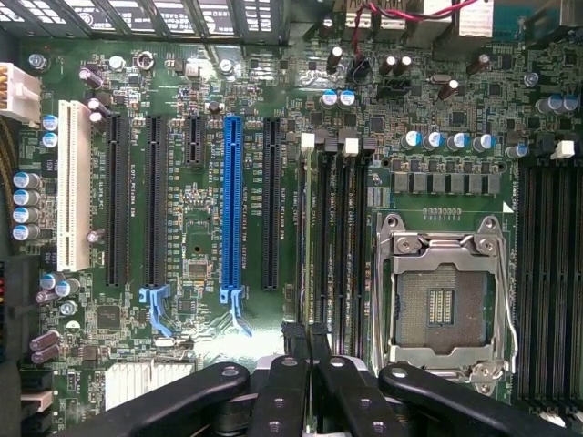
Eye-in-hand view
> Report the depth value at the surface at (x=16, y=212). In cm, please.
18.3 centimetres
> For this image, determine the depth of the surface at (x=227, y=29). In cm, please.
18.1 centimetres
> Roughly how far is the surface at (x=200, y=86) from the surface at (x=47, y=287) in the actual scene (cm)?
13.3 centimetres
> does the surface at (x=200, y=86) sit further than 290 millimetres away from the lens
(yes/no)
No
